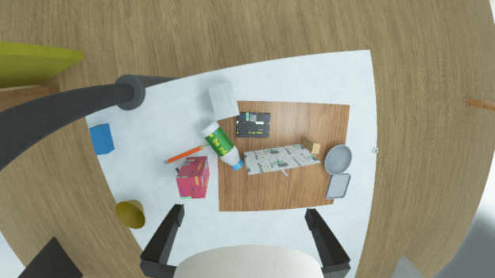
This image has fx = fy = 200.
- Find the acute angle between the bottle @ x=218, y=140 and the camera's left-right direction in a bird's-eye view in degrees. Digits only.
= 55
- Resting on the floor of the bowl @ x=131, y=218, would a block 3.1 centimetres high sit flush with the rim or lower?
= yes
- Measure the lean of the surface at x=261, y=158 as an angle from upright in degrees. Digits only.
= 0
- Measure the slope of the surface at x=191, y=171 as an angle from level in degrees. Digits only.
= 90
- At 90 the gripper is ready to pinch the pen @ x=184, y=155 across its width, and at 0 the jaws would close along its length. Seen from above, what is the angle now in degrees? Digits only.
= 25
